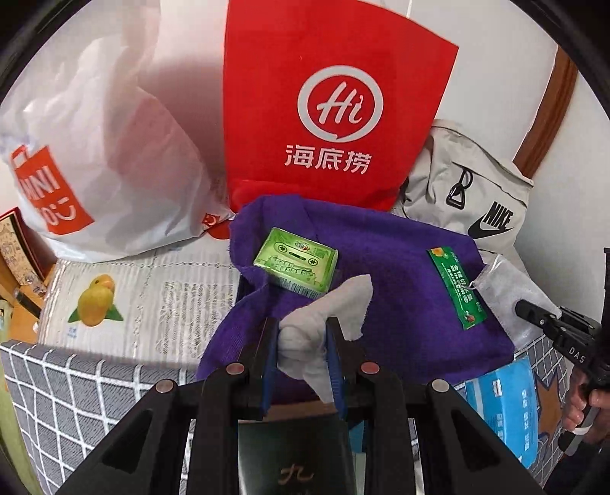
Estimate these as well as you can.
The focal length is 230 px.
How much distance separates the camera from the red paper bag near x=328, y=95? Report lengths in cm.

17.7 centimetres or so.

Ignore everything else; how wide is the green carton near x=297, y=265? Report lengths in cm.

7.5 centimetres

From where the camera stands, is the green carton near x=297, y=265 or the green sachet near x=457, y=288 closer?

It looks like the green carton is nearer.

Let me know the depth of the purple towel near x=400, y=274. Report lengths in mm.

273 millimetres from the camera.

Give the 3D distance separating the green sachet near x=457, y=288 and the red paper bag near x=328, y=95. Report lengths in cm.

Straight line: 28.4 centimetres.

